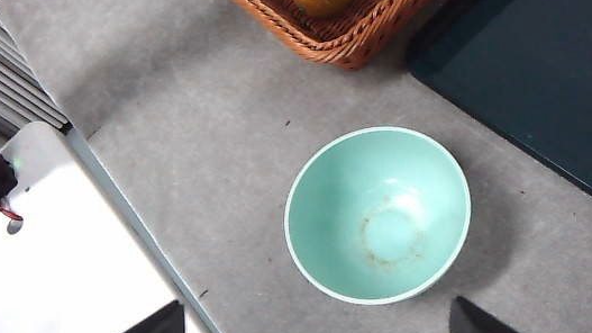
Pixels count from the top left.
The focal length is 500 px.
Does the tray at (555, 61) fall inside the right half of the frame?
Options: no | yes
yes
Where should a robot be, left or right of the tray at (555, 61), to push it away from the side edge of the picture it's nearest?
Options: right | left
right
